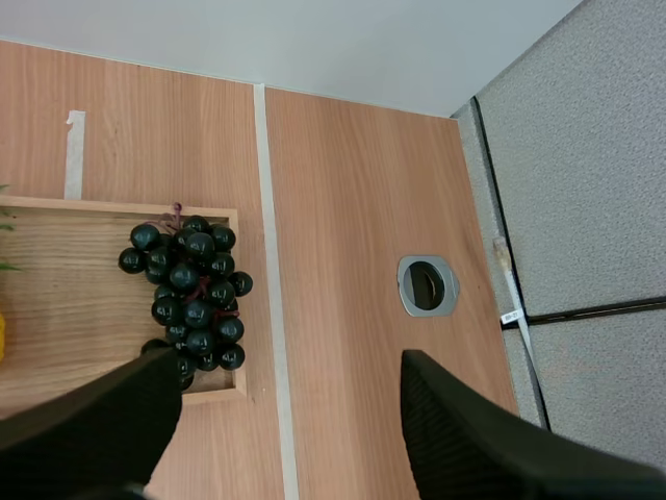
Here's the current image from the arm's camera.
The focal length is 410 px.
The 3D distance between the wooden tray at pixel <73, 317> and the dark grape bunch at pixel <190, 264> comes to 9.9 cm.
